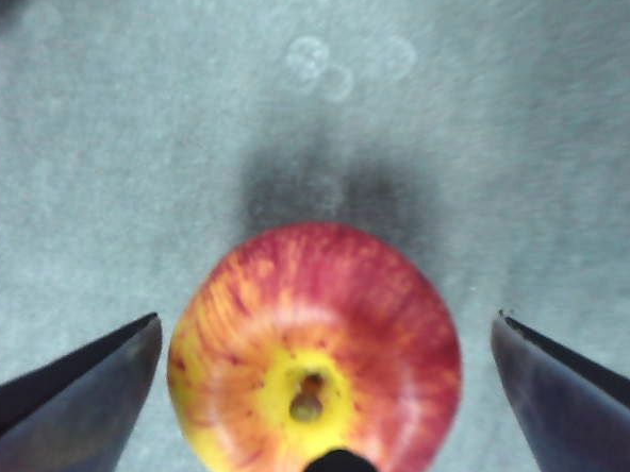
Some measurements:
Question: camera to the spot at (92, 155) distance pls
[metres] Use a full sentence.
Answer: The spot at (92, 155) sits 0.183 metres from the camera.

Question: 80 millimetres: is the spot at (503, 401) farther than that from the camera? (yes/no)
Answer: Yes.

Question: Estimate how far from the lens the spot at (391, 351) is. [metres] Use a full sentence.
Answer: From the viewpoint of this photo, the spot at (391, 351) is 0.108 metres away.

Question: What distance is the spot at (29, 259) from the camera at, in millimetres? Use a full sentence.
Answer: The distance between the lens and the spot at (29, 259) is 184 millimetres.

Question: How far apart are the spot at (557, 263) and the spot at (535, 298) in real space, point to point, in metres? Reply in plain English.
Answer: Straight-line distance, the spot at (557, 263) to the spot at (535, 298): 0.014 metres.

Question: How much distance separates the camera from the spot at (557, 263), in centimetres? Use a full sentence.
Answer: The camera is separated from the spot at (557, 263) by 16.4 centimetres.

